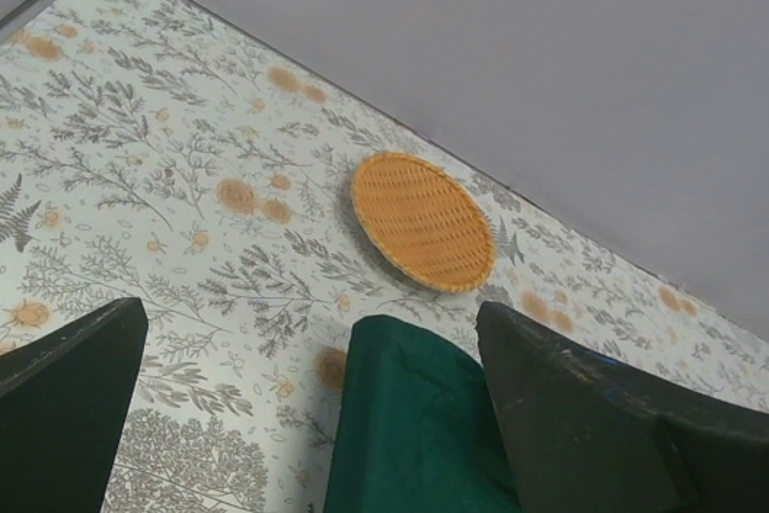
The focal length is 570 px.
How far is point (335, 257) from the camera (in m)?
0.54
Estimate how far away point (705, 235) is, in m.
0.78
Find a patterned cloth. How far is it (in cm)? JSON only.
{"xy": [133, 149], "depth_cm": 50.1}
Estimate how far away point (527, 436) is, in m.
0.12
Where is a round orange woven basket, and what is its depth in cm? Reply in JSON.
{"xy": [415, 212], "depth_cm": 61.7}
